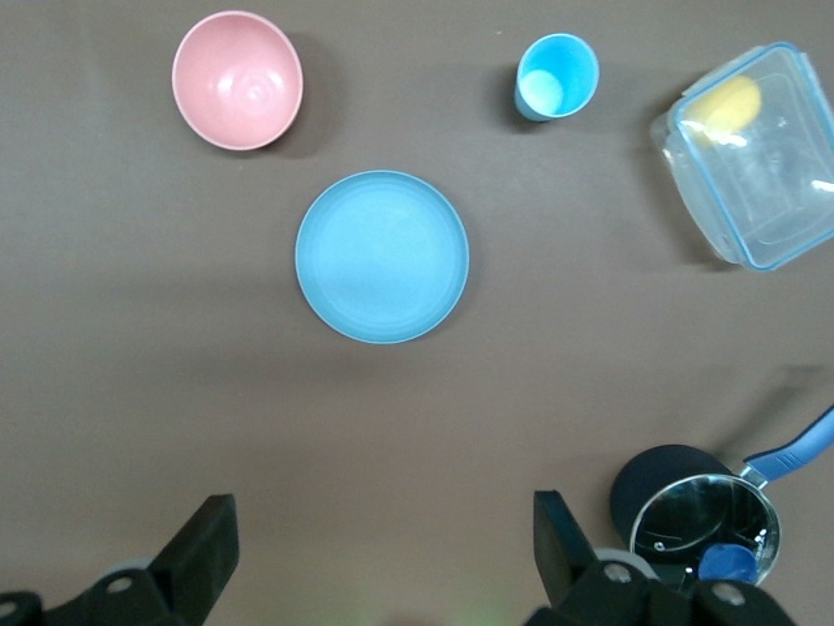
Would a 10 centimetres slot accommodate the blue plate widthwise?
no
